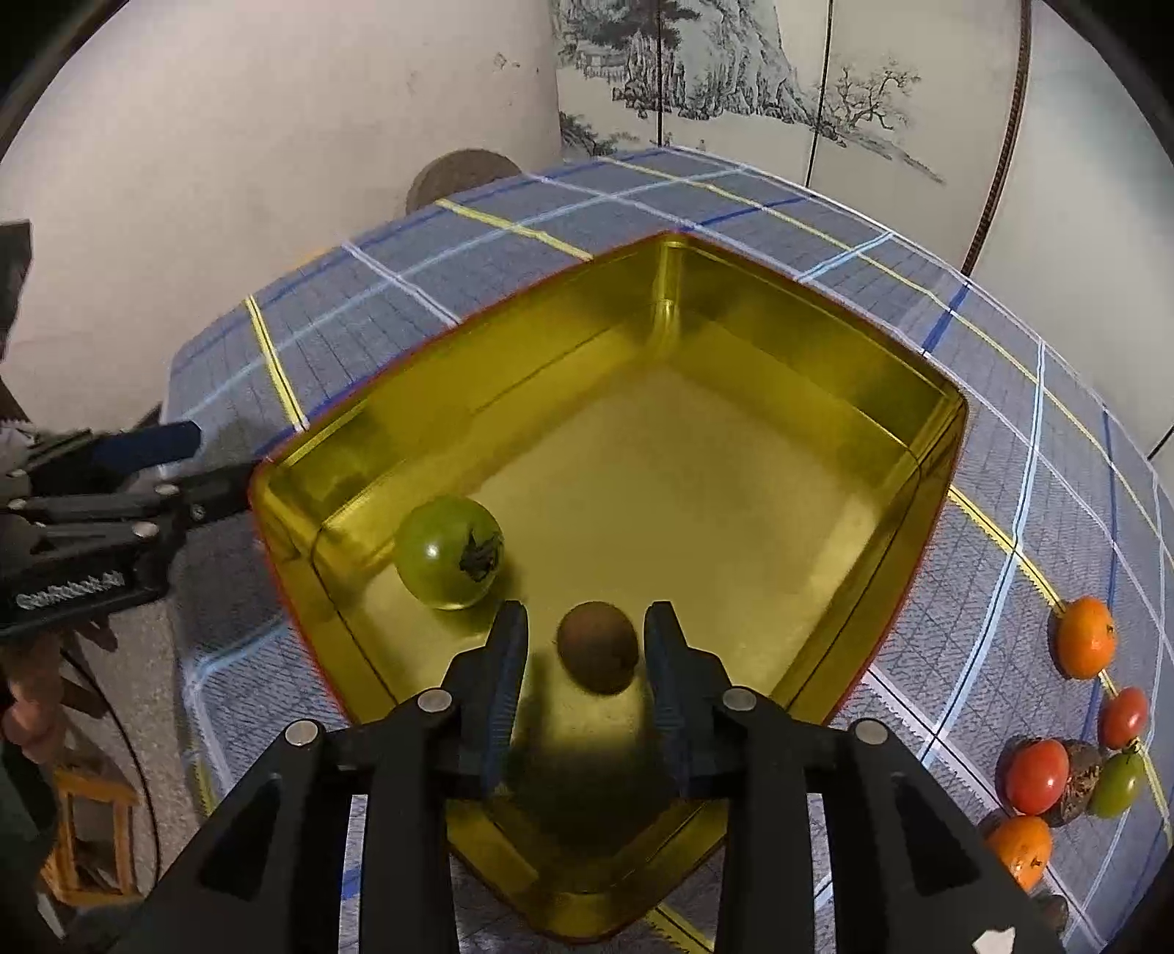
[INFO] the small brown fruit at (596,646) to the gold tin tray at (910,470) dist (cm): 17
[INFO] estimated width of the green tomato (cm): 4
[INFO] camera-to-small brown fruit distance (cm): 13
